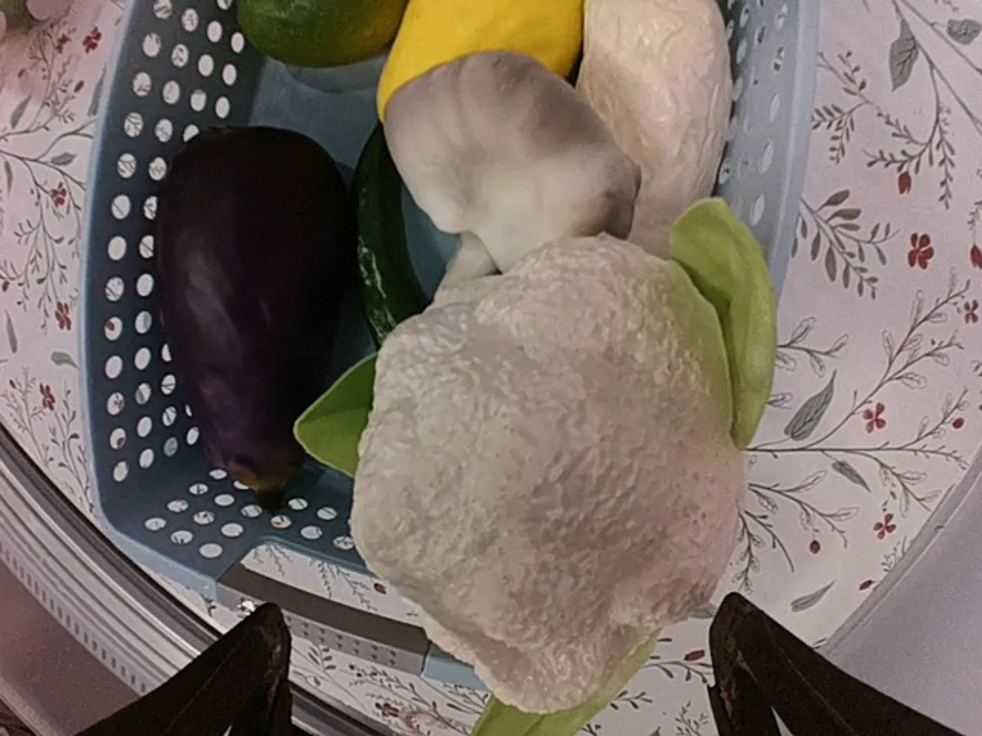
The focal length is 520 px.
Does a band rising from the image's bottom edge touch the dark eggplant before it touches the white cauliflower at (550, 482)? no
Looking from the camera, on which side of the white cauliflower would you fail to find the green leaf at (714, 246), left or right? left
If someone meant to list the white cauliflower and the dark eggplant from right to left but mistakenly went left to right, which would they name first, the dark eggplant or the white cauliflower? the dark eggplant
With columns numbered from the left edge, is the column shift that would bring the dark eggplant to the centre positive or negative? positive
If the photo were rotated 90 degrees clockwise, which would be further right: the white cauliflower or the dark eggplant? the dark eggplant
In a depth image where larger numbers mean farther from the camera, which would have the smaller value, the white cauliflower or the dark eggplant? the white cauliflower
